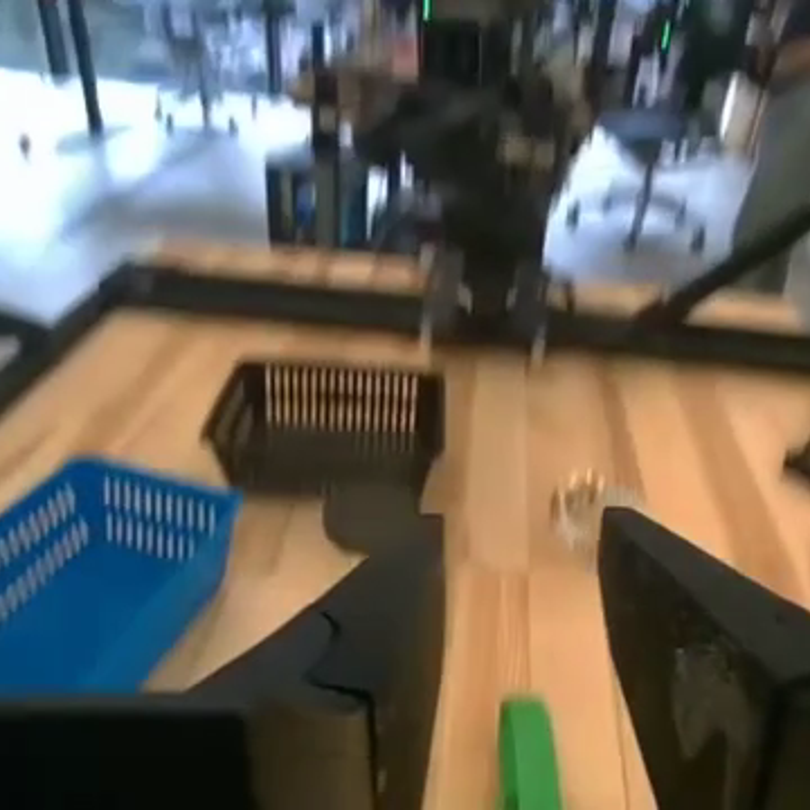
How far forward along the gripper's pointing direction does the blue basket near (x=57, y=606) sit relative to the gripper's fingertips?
24.1 cm
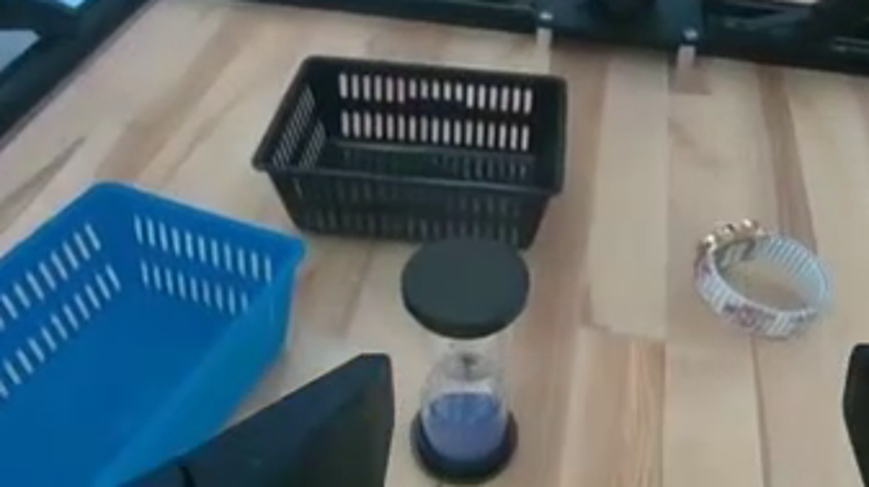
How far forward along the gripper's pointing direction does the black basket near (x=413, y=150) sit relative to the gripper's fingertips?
40.2 cm
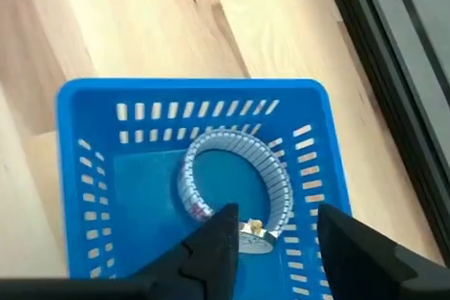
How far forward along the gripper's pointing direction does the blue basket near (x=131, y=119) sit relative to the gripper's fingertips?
4.0 cm
